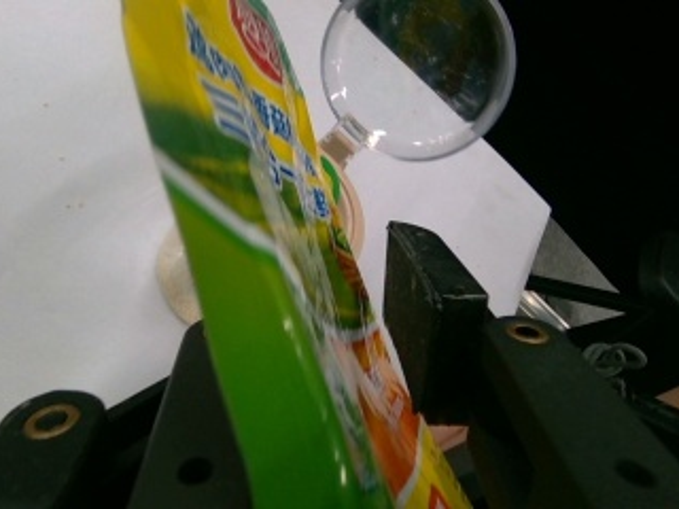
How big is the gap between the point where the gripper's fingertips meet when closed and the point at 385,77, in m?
0.127

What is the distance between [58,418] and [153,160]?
0.242m

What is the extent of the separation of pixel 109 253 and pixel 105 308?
0.031 m

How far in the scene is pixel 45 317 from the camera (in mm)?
214

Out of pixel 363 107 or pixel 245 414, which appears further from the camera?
pixel 363 107

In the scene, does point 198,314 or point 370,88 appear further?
point 198,314

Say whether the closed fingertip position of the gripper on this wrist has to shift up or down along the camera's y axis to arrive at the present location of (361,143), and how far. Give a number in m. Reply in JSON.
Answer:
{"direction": "up", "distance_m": 0.055}

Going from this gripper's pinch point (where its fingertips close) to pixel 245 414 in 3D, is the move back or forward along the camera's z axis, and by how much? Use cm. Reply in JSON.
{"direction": "back", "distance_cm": 6.3}

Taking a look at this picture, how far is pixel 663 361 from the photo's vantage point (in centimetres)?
38.9

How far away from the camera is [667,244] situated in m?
0.374

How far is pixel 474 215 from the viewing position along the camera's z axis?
417 mm

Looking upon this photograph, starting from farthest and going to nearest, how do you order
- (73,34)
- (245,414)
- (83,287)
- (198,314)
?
(73,34) → (198,314) → (83,287) → (245,414)

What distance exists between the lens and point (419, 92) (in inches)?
8.10

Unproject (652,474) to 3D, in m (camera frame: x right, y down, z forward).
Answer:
(0.034, 0.024, 0.053)

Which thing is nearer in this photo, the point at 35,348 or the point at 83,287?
the point at 35,348

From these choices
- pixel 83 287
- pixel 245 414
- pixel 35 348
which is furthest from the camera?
pixel 83 287

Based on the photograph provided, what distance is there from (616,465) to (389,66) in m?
0.185

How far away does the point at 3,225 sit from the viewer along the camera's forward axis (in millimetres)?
219

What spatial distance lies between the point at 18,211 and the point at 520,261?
15.22 inches

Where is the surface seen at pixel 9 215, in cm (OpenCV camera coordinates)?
(-17.0, -2.0, 22.2)

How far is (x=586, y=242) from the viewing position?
1.386m

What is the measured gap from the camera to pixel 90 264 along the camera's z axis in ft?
0.770

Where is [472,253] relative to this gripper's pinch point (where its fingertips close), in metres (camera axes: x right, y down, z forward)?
(0.110, -0.003, 0.285)

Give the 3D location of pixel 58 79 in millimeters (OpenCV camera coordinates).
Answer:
(-169, -106, 262)

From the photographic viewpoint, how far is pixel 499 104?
0.626 ft

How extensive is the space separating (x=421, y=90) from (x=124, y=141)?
0.179 m

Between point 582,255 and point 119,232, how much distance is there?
1576 mm
